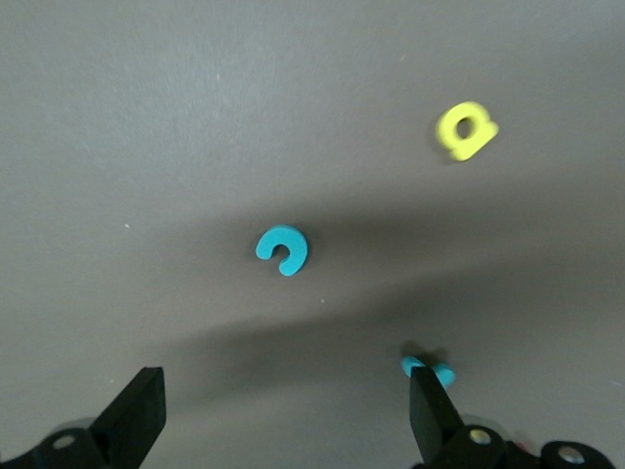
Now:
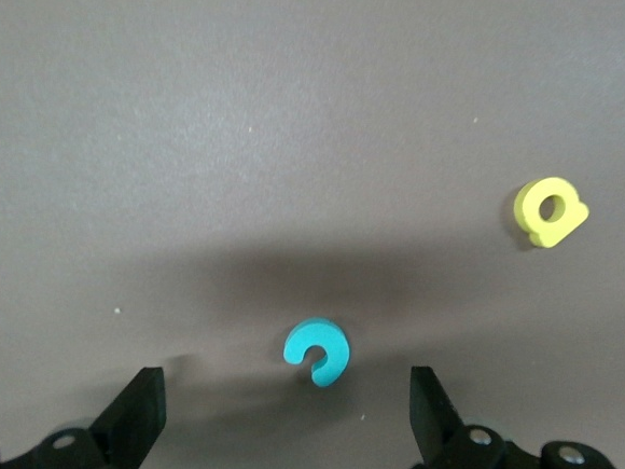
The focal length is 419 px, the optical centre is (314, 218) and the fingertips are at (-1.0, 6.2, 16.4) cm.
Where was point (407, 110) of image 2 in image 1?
[345, 53]
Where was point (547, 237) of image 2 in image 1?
[464, 152]
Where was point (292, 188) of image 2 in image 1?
[255, 121]
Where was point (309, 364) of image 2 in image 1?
[277, 261]
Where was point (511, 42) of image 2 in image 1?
out of view
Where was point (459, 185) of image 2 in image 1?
[391, 114]
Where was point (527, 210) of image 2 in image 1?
[446, 132]
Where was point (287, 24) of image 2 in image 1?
out of view
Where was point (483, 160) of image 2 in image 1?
[409, 91]
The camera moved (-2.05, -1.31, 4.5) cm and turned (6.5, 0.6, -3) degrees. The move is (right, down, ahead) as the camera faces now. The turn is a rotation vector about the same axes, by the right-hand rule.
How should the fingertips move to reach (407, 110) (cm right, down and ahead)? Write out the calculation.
In image 1: (345, 53)
Lens distortion: small
Without the rotation = (345, 53) rotated by (-6.5, -0.6, 3) degrees = (347, 107)
Shift in x = 347 - 407 = -60 px
Pixels from centre = 347 - 314 = 33 px
Depth = (focal length · move right - pixels from centre · move ahead) / shift = (419 · (-2.05) - 33 · 4.5) / (-60) = (-858.95 - 148.5) / (-60) = -1007.45 / (-60) = 16.8 cm
Right of the camera = (x - centre x) · depth / focal length = (407 - 314) · 16.8 / 419 = 3.7 cm
Down from the camera = (y - centre y) · depth / focal length = (110 - 218) · 16.8 / 419 = -4.3 cm
From the fingertips = (right, down, depth) - fingertips = (3.7, -4.3, 16.8) - (-1.0, 6.2, 16.4) = (4.7, -10.5, 0.4) cm
Between the fingers? no
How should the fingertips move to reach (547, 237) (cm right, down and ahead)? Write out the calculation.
In image 1: (464, 152)
Lens distortion: small
Without the rotation = (464, 152) rotated by (-6.5, -0.6, 3) degrees = (460, 208)
Shift in x = 460 - 547 = -87 px
Pixels from centre = 460 - 314 = 146 px
Depth = (focal length · move right - pixels from centre · move ahead) / shift = (419 · (-2.05) - 146 · 4.5) / (-87) = (-858.95 - 657) / (-87) = -1515.95 / (-87) = 17.4 cm
Right of the camera = (x - centre x) · depth / focal length = (547 - 314) · 17.4 / 419 = 9.7 cm
Down from the camera = (y - centre y) · depth / focal length = (237 - 218) · 17.4 / 419 = 0.8 cm
From the fingertips = (right, down, depth) - fingertips = (9.7, 0.8, 17.4) - (-1.0, 6.2, 16.4) = (10.7, -5.4, 1.0) cm
Between the fingers? no
